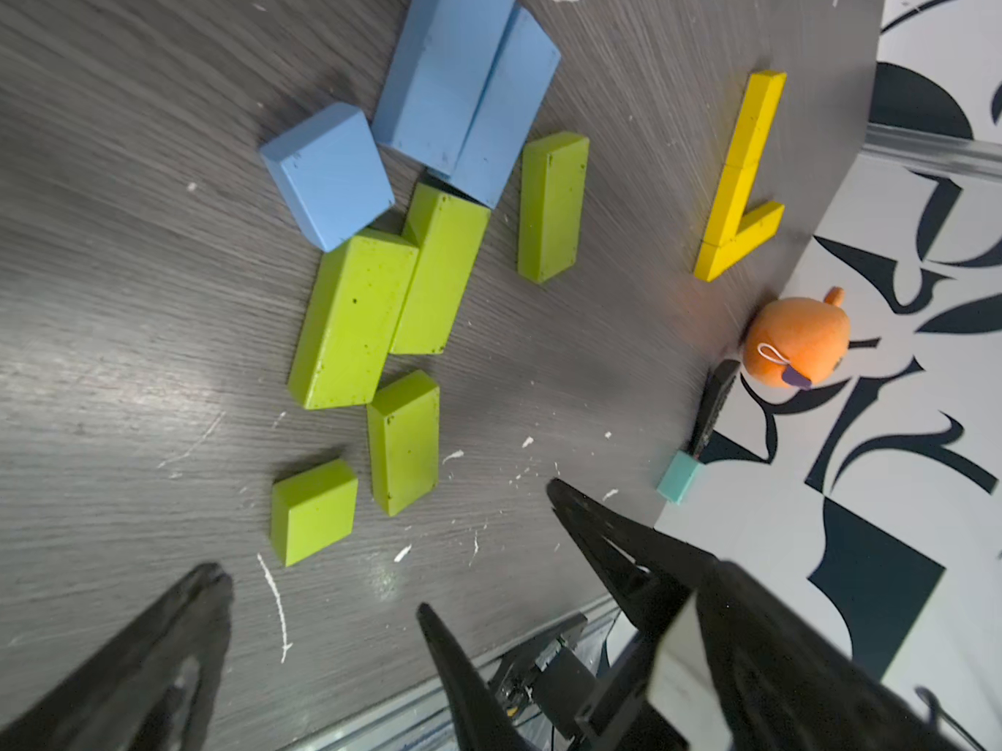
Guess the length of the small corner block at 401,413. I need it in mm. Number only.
62

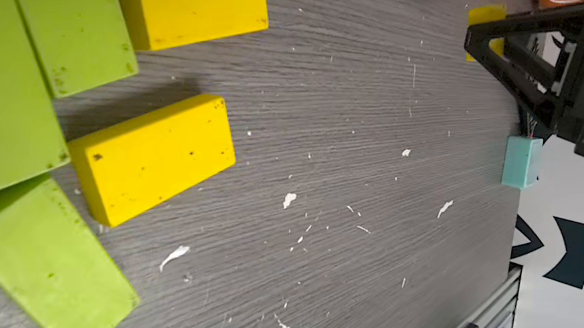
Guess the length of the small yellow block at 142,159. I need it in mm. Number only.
62

